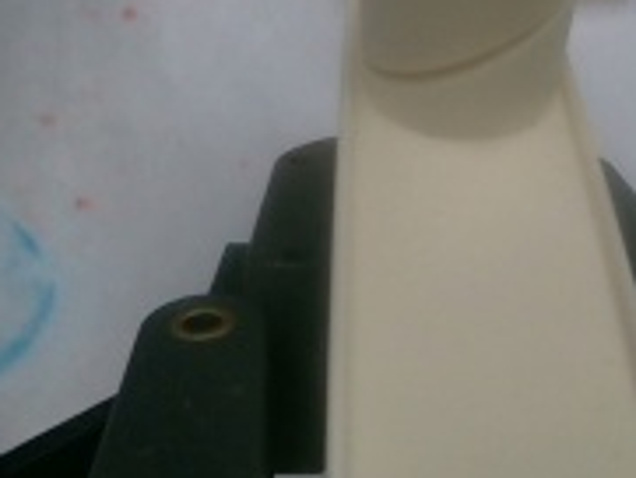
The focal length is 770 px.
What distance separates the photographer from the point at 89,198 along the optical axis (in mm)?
193

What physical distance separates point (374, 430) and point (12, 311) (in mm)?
128

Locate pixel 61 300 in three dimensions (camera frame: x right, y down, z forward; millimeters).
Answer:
(-57, 14, 178)

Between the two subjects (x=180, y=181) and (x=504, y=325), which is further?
(x=180, y=181)

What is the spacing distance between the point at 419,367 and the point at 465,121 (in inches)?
1.28

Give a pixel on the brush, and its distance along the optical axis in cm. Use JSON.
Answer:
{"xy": [476, 342], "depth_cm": 7.5}

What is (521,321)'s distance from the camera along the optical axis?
76mm

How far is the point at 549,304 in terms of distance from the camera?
0.077m

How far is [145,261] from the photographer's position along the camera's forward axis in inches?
7.29

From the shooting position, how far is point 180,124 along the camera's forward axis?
0.682 ft

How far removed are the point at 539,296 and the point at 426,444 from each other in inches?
0.77

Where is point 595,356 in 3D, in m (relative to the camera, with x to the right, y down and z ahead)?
(0.027, 0.011, 0.073)

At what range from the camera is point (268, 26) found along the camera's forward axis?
0.231 metres

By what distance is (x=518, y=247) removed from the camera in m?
0.081

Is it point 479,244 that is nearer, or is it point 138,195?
point 479,244

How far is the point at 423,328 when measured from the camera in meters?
0.077

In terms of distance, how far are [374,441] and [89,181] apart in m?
0.144

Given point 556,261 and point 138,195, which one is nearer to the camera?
point 556,261
